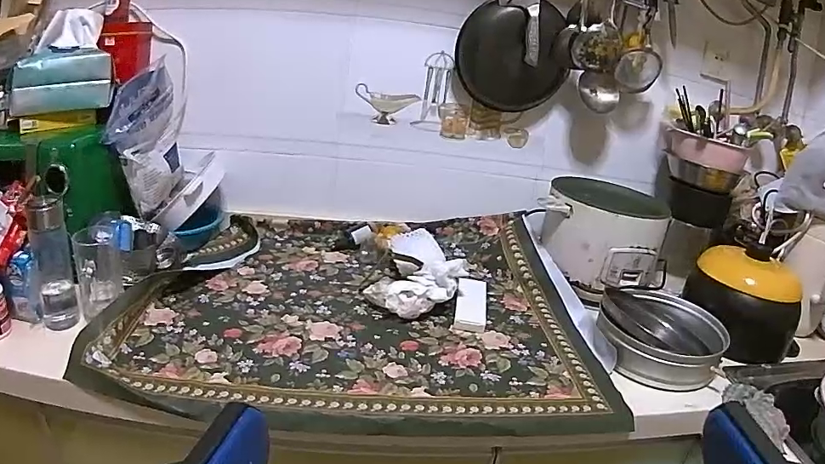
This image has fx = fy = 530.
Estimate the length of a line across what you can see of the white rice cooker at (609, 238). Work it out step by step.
Actual size ≈ 24.3 cm
Opposite edges: (540, 228), (662, 247)
Size in pixels = sqrt((662 - 540)^2 + (247 - 228)^2) = 123 px
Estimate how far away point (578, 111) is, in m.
1.11
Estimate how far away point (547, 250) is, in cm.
103.0
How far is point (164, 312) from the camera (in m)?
0.71
